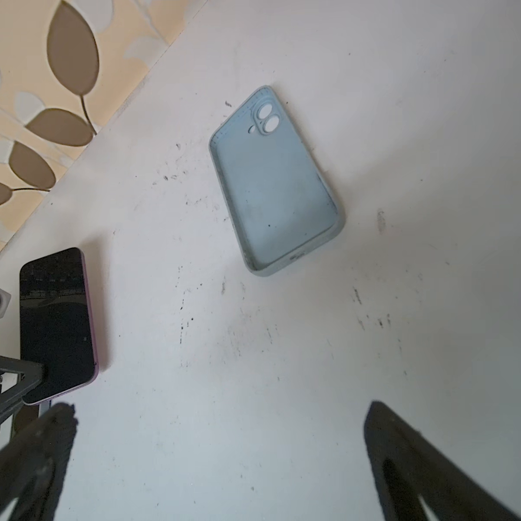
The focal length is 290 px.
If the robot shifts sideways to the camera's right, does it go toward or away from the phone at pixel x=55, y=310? away from
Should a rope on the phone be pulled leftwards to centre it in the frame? no
